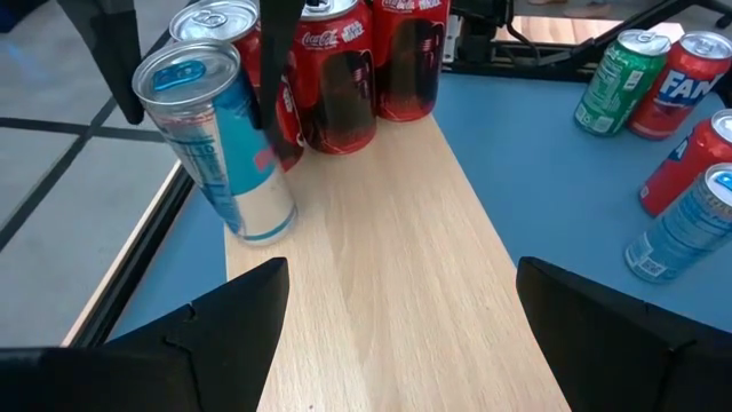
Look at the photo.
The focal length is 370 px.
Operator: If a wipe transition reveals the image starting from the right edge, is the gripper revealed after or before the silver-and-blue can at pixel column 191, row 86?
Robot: Before.
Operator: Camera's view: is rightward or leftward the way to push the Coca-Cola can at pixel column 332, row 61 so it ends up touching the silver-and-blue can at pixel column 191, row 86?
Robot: Leftward.
